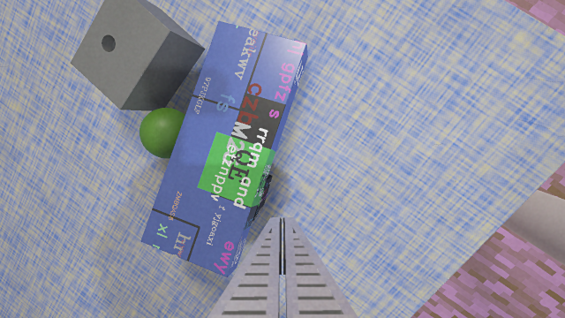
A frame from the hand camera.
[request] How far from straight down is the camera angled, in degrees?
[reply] 15
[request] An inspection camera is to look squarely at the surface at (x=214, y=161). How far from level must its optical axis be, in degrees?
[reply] 76
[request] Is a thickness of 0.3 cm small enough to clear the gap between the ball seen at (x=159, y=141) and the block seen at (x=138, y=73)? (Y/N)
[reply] Y
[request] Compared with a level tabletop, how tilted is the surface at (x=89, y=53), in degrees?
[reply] 0
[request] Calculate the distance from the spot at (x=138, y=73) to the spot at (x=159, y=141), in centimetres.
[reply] 5.3
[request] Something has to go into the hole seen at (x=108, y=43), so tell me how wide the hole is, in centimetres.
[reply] 1.2
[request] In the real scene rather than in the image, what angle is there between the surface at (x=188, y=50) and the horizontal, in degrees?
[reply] 90
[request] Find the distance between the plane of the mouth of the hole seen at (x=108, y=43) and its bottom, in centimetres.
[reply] 1.0
